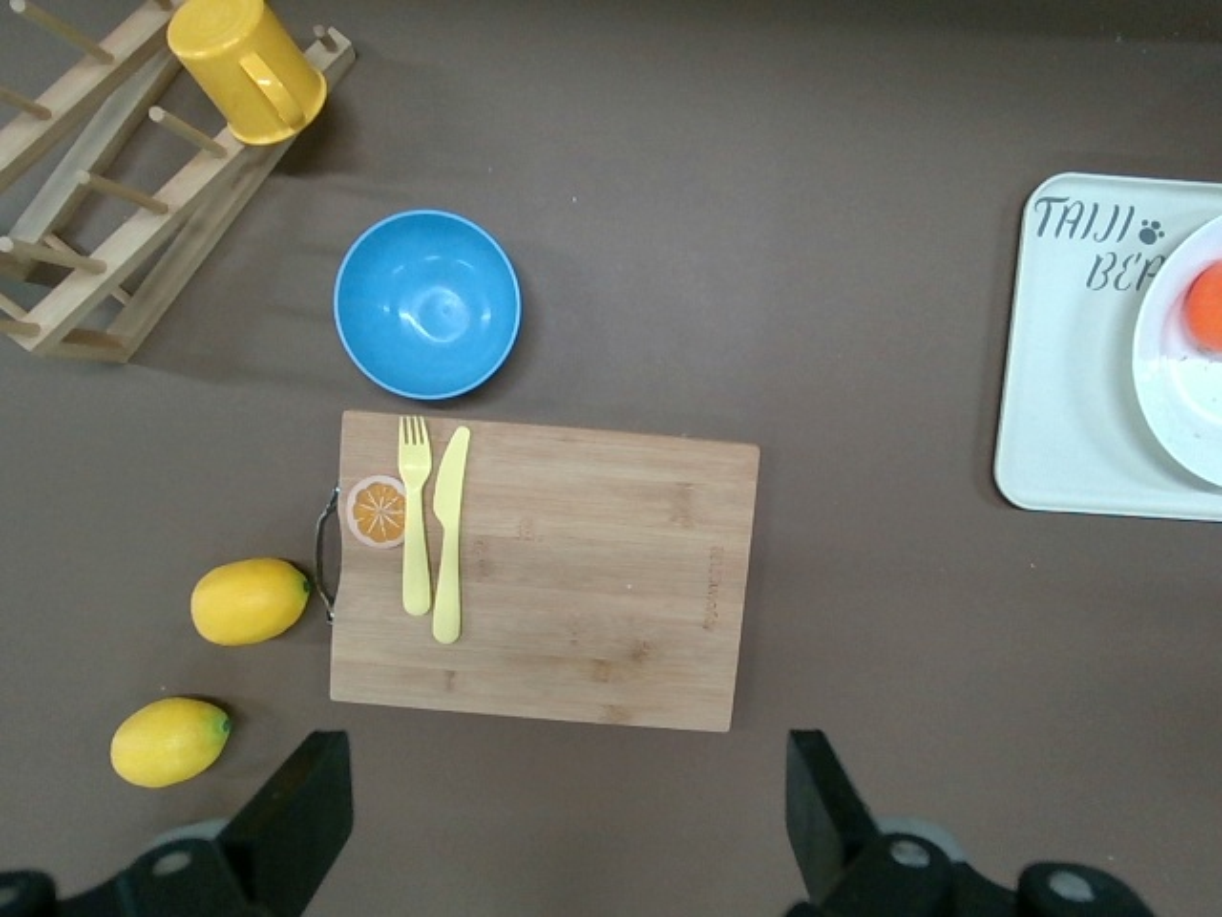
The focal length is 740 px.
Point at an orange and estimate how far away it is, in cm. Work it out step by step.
Pixel: (375, 497)
Edge pixels: (375, 476), (375, 547)
Apparent size = 547 − 476 = 71 px
Actual size ≈ 5.6 cm
Depth = focal length × actual size ÷ apparent size = 740 × 5.6 ÷ 71 = 58.4 cm
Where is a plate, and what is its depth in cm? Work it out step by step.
Pixel: (1177, 377)
Edge pixels: (1177, 249), (1177, 461)
Apparent size = 461 − 249 = 212 px
Actual size ≈ 17.0 cm
Depth = focal length × actual size ÷ apparent size = 740 × 17.0 ÷ 212 = 59.3 cm
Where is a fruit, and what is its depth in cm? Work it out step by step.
Pixel: (172, 740)
Edge pixels: (170, 698), (170, 784)
Apparent size = 784 − 698 = 86 px
Actual size ≈ 6.4 cm
Depth = focal length × actual size ÷ apparent size = 740 × 6.4 ÷ 86 = 55.1 cm
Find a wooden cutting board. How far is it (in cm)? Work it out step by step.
Pixel: (604, 554)
Edge pixels: (342, 556), (744, 587)
Apparent size = √((744 − 342)² + (587 − 556)²) = 403 px
Actual size ≈ 32.3 cm
Depth = focal length × actual size ÷ apparent size = 740 × 32.3 ÷ 403 = 59.3 cm
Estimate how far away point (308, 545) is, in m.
0.603
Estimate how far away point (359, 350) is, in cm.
54.2
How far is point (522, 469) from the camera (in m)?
0.585
